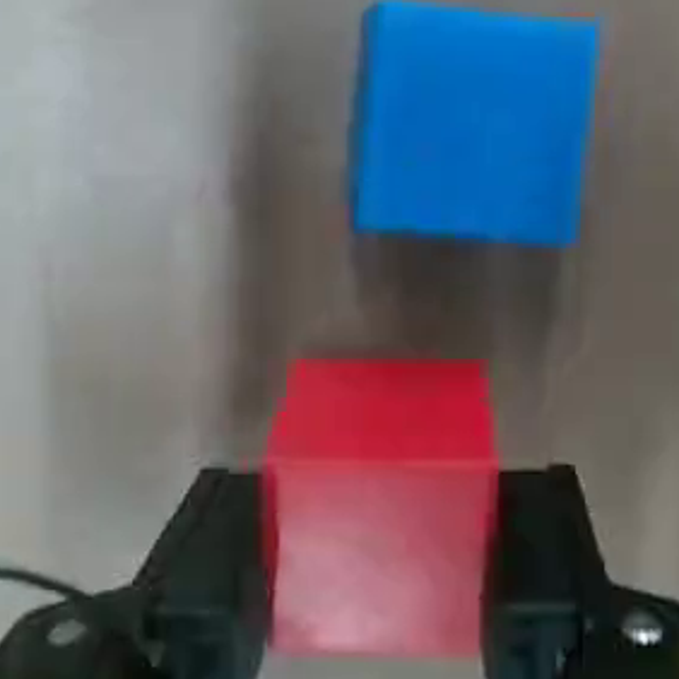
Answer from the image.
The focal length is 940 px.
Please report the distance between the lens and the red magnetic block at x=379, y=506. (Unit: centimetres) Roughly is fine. 13
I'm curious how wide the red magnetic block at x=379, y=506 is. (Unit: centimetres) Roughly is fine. 3
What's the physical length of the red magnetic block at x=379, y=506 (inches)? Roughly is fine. 2
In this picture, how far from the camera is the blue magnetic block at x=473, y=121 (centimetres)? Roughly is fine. 14
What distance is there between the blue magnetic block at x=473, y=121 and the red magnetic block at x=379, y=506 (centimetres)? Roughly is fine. 6
